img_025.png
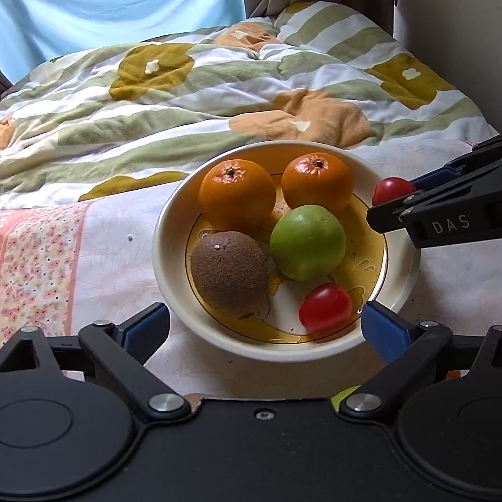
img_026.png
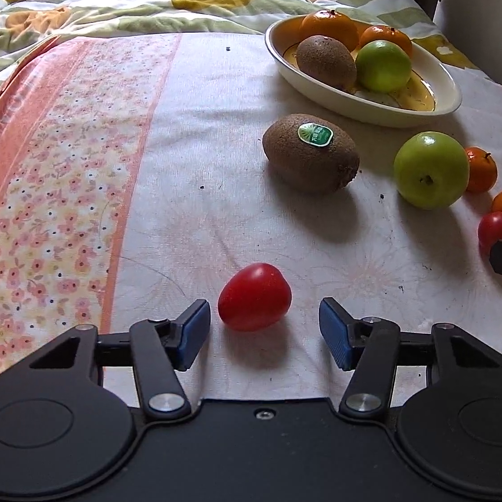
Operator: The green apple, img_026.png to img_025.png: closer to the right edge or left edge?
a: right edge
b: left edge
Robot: b
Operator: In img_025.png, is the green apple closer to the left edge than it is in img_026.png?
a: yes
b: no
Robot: a
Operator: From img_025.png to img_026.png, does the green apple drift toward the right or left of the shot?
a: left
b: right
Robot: b
